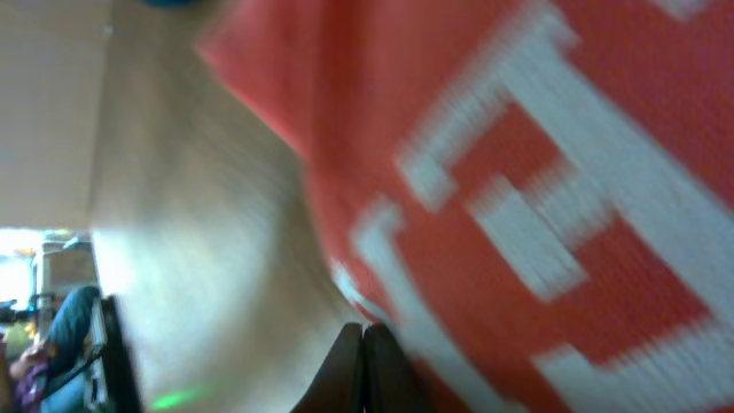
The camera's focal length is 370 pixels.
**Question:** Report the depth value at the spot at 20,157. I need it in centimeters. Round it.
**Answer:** around 69 cm

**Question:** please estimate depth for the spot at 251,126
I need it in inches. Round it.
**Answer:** around 9 in

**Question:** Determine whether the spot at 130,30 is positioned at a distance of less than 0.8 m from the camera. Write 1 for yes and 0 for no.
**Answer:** 1

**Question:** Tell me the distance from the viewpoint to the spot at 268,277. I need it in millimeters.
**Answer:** around 206 mm

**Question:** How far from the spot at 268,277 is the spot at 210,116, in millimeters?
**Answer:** around 144 mm

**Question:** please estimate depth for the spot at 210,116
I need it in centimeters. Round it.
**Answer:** around 28 cm

